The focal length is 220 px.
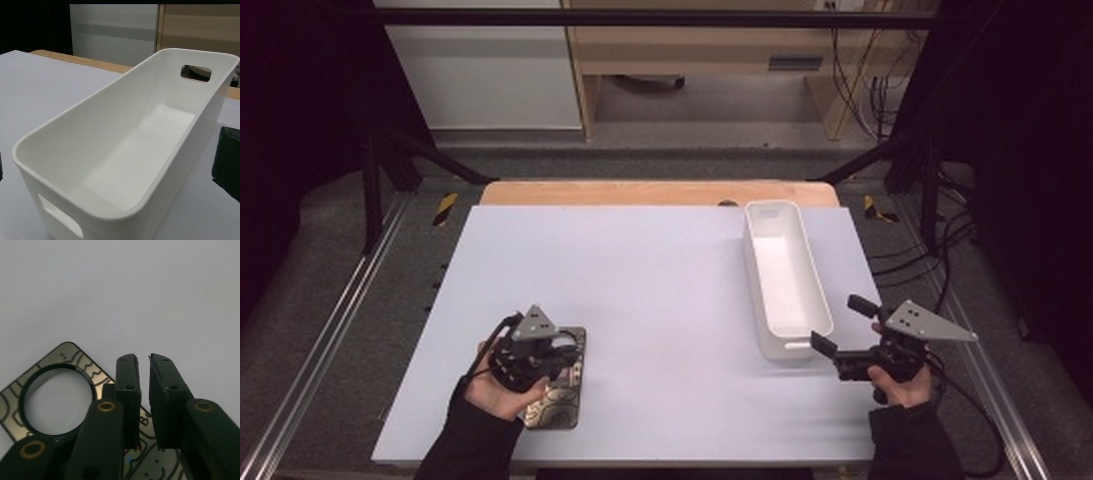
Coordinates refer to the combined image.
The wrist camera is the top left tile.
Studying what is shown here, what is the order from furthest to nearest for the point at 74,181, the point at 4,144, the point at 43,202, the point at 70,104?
the point at 70,104 > the point at 4,144 > the point at 74,181 > the point at 43,202

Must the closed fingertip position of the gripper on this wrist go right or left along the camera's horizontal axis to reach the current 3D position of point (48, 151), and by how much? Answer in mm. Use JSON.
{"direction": "left", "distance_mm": 52}

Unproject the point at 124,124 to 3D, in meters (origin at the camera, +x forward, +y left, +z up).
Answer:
(0.285, -0.005, -0.006)

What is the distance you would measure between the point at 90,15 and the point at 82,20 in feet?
0.316

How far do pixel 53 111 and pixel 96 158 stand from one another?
6.08 inches

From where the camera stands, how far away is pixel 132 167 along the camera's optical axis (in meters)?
0.258

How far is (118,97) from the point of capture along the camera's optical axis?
0.823 ft

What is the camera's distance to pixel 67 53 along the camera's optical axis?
1680 mm

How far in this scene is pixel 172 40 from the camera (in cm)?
148.9

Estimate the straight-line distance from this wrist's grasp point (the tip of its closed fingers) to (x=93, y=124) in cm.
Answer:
11.4

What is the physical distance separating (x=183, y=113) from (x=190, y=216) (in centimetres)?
17.7

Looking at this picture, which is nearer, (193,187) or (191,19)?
(193,187)

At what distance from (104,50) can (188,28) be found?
2.134 ft

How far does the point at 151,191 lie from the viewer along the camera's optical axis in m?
0.120

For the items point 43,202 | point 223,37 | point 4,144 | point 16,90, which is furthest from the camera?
point 223,37

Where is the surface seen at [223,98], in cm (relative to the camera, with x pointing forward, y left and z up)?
(29.3, -12.7, 2.7)

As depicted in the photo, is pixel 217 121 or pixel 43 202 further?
pixel 217 121

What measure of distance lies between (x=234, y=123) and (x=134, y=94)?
0.158 meters

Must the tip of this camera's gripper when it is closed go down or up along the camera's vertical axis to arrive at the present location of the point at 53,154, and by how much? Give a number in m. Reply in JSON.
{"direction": "down", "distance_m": 0.024}

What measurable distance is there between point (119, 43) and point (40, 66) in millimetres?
1213

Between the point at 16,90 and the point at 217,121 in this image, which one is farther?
the point at 16,90

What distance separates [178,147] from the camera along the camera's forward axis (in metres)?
0.149

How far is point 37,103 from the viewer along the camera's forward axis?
1.273ft

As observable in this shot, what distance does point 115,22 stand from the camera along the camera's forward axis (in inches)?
63.33

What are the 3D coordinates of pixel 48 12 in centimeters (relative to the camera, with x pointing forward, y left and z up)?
(148.7, 50.9, 77.0)

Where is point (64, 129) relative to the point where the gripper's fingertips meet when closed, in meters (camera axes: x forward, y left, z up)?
(0.075, 0.040, -0.002)

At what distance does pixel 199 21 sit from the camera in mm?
1361
